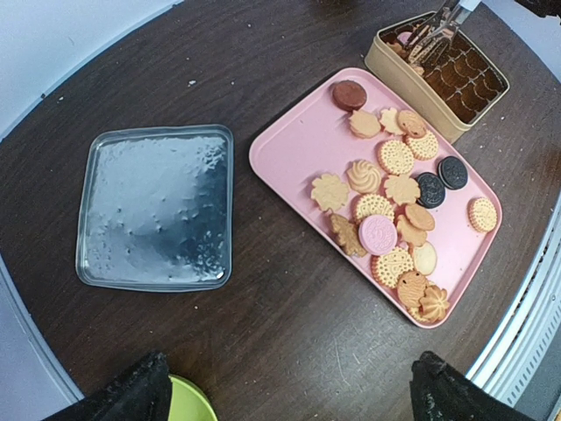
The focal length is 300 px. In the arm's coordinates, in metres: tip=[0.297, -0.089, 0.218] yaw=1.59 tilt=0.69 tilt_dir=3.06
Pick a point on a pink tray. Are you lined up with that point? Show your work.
Pink tray: at (310, 142)
Going straight down, the gripper lands at: (274, 321)
Offset right in the picture: about 0.039 m
Offset up in the picture: about 0.204 m
Picture right, in the arm's axes = (cos(yaw), sin(yaw)) = (cos(1.59), sin(1.59)) = (-0.019, 1.000)
Picture up, in the arm's axes = (-sin(yaw), cos(yaw)) = (-1.000, -0.019)
Move = offset right * picture right + offset up * picture up = 0.039 * (-0.019, 1.000) + 0.204 * (-1.000, -0.019) = (-0.205, 0.035) m
New position = tip + move = (0.297, -0.089) + (-0.205, 0.035) = (0.092, -0.054) m
Distance to move = sqrt((-0.205)^2 + 0.035^2) = 0.208 m
Lined up (within 0.02 m)? 0.208 >= 0.02, so no
